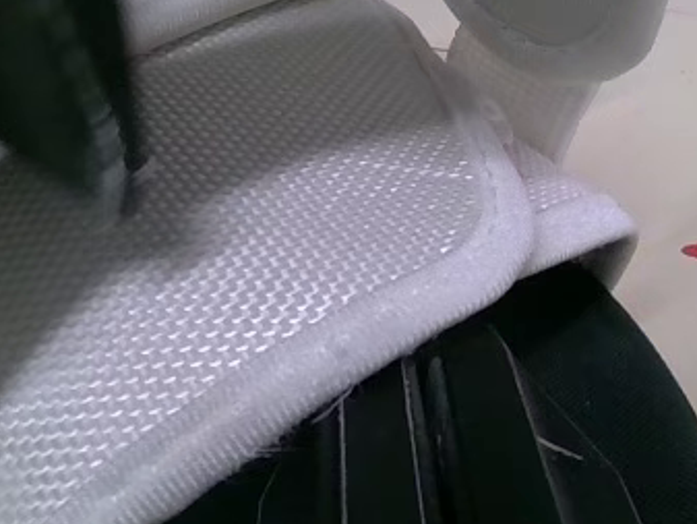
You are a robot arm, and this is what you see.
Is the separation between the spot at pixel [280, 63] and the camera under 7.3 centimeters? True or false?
False
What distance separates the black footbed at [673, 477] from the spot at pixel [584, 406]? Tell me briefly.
About 1.3 centimeters apart.
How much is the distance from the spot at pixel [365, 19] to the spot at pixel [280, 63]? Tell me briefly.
Straight line: 1.9 centimeters.
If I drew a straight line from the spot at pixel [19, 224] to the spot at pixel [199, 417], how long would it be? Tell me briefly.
Close to 2.6 centimeters.
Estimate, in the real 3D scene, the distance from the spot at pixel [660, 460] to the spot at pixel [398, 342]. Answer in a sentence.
They're about 4.1 centimeters apart.
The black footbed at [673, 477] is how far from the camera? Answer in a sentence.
The black footbed at [673, 477] sits about 9.6 centimeters away.
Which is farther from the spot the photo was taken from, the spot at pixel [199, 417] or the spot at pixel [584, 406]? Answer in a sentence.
The spot at pixel [584, 406] lies farther out.
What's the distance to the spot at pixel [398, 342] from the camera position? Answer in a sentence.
That's 7.9 centimeters.
